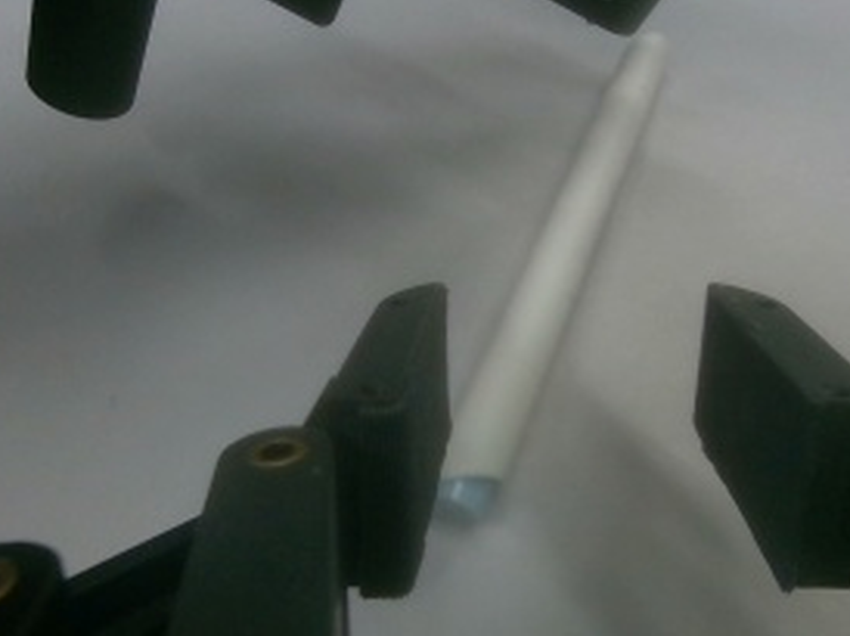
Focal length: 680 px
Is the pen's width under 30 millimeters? yes
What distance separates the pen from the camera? 141 millimeters
